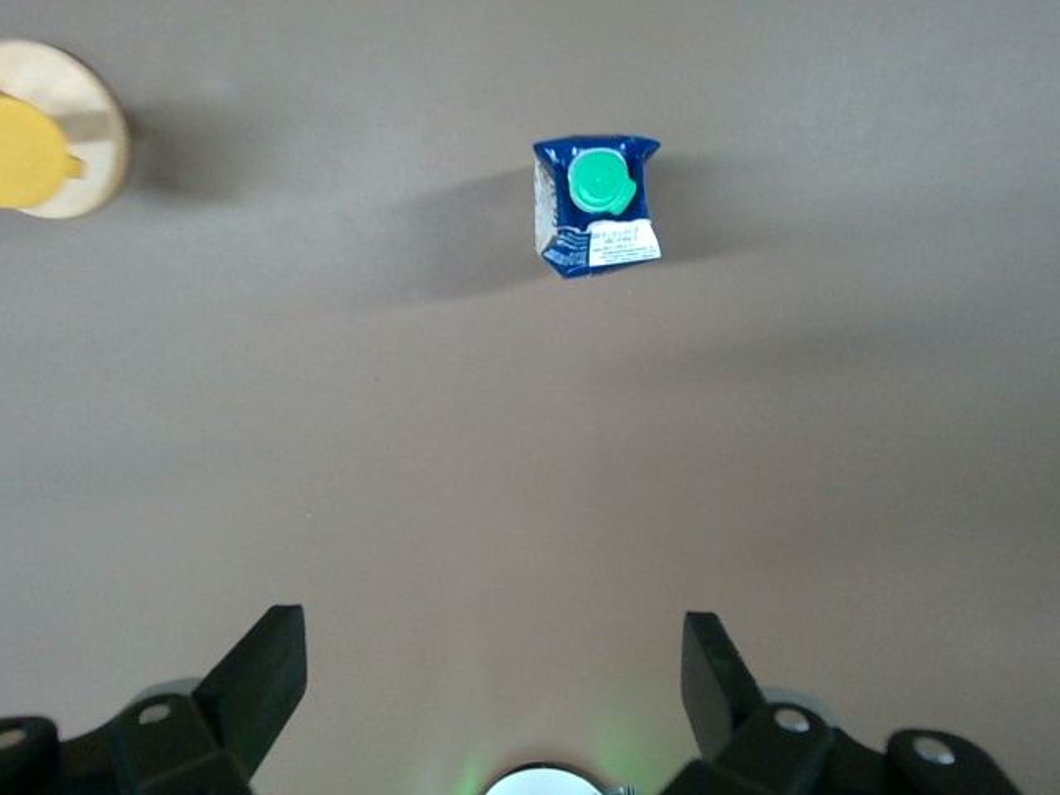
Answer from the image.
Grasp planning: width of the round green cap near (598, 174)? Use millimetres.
33 millimetres.
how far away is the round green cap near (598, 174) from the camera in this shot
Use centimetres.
33.2 centimetres.
